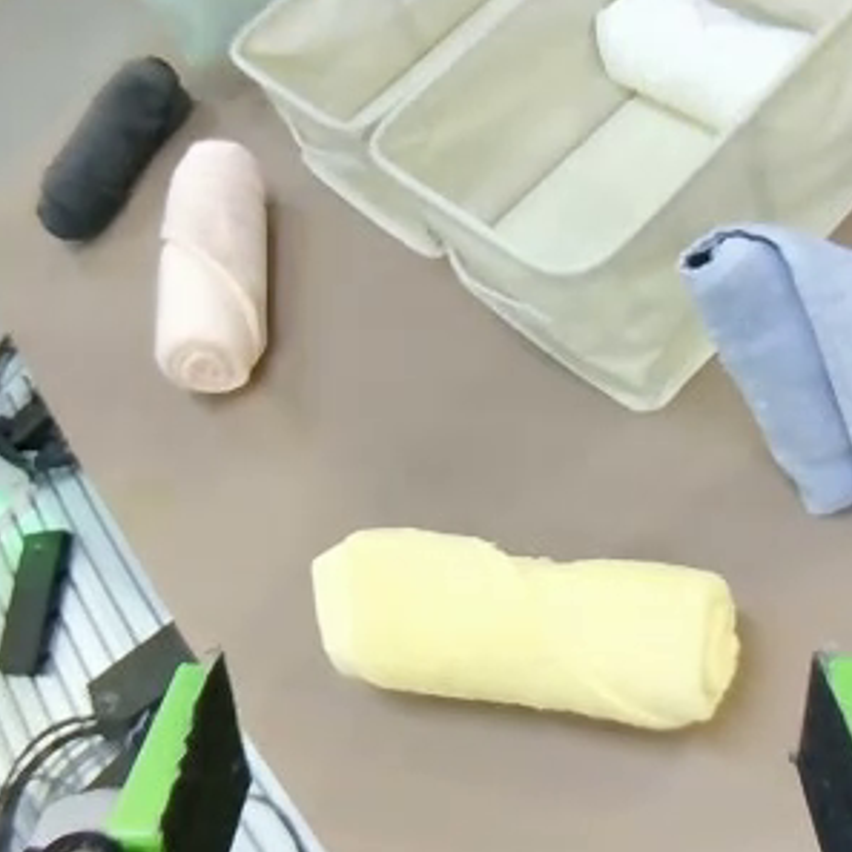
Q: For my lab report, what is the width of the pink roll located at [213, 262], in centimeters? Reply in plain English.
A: It's about 8.2 centimeters across.
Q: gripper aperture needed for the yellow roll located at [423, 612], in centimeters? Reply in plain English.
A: Just about 7.4 centimeters.
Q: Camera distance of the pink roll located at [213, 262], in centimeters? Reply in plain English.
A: 76.8 centimeters or so.
